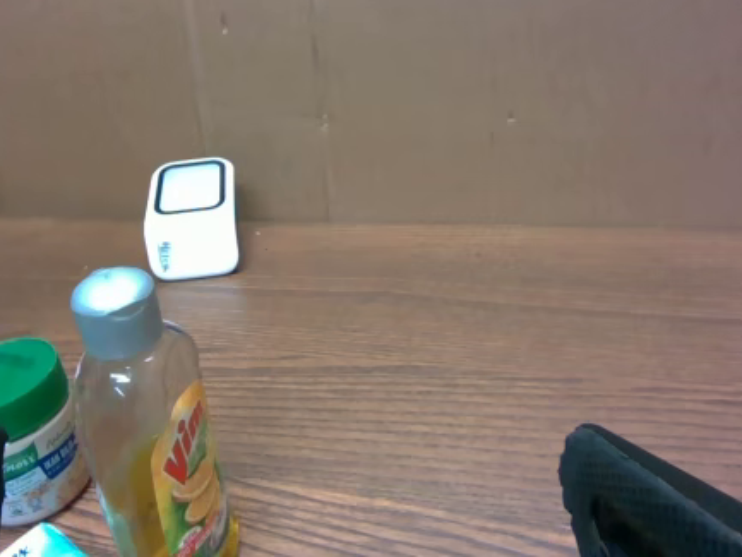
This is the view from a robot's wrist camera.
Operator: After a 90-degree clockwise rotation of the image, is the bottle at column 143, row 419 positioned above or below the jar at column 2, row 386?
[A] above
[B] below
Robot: [B]
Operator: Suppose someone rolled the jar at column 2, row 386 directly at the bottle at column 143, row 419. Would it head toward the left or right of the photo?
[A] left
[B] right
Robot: [B]
